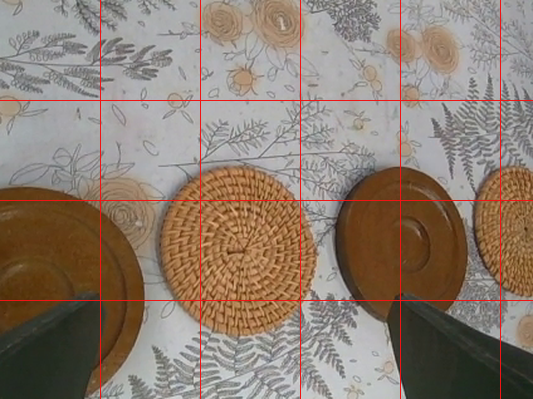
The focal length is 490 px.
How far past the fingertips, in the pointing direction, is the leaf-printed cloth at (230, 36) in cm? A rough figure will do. 21
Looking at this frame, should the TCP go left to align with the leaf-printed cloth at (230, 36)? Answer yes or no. yes
